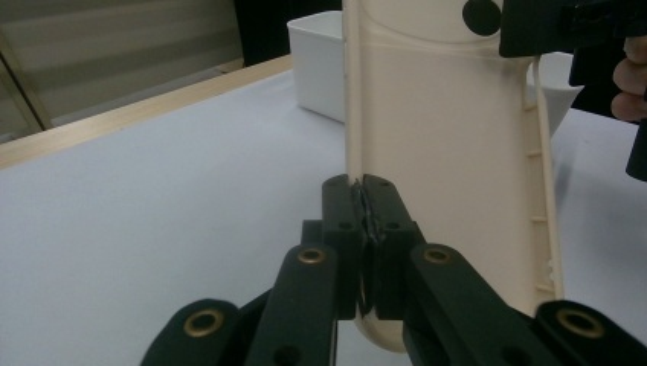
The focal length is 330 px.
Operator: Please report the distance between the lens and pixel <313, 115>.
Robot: It's about 388 mm away.
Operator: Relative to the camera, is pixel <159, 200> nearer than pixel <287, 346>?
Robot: No
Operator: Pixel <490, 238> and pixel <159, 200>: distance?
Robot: They're about 244 mm apart.
